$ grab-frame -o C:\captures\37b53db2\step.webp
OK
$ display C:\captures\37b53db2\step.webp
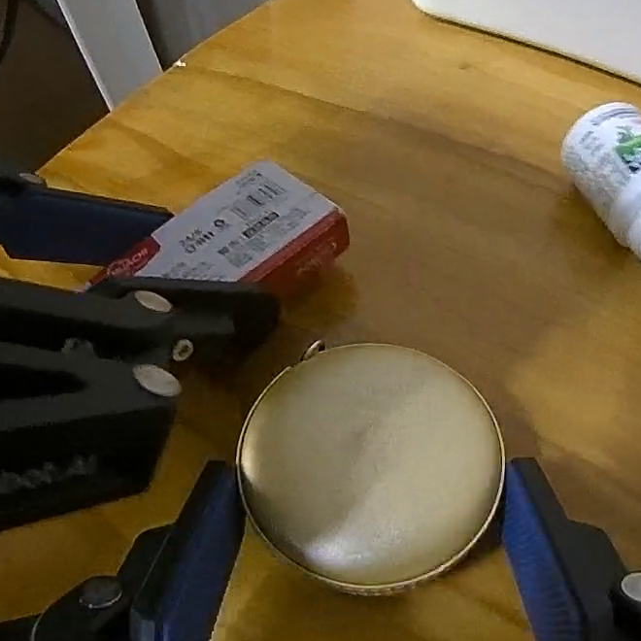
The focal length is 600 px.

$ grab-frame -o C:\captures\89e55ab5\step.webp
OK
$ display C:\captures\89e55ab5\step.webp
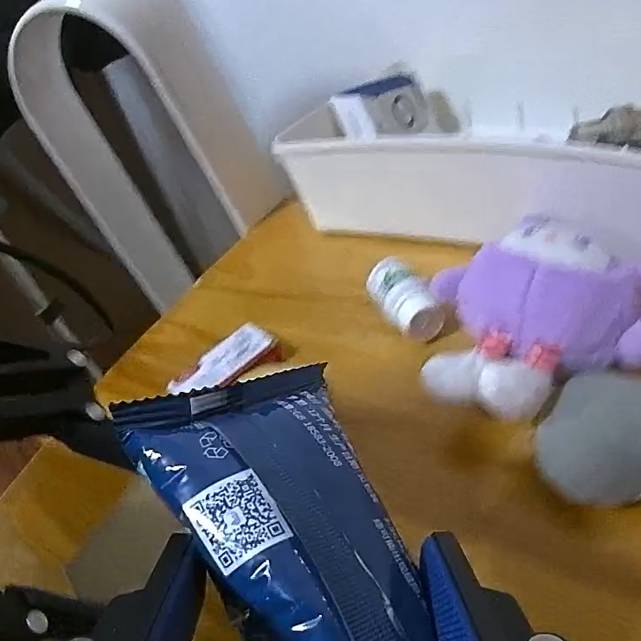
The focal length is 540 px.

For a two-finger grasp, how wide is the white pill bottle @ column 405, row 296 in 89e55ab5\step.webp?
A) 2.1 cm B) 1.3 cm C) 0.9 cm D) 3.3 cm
D

